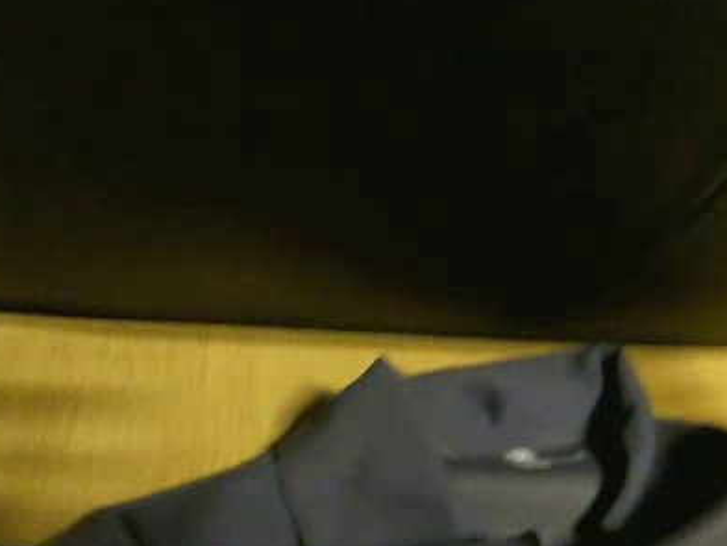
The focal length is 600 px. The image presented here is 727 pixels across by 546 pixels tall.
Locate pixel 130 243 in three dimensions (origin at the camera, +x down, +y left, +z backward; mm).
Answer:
(-13, 82, -199)

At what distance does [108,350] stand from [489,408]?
7.39 inches

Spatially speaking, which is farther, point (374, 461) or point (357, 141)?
point (374, 461)

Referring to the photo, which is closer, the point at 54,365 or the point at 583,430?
the point at 54,365

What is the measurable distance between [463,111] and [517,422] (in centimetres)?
17.8

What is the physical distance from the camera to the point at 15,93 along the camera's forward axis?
0.420ft

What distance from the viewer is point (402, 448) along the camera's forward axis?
227mm

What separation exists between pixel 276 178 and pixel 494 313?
0.140 m

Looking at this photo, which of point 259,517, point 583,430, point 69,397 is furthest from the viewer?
point 583,430

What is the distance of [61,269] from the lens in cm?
20.9

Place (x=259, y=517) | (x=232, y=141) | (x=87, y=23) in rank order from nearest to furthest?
(x=87, y=23) → (x=232, y=141) → (x=259, y=517)

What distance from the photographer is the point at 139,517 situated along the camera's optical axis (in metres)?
0.185

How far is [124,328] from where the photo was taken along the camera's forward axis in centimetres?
27.1

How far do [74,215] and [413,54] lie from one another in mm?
124

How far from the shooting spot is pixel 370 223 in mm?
201

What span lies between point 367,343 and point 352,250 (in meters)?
0.100

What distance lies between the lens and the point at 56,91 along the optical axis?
131mm

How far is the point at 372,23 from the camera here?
13.3 centimetres

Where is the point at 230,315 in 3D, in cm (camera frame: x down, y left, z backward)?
(2.1, 5.8, -25.4)

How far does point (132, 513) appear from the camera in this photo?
18.7cm

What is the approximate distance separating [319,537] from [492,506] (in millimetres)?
84

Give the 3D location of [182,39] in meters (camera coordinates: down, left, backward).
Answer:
(-0.063, 0.037, -0.126)

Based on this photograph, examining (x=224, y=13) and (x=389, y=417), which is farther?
(x=389, y=417)
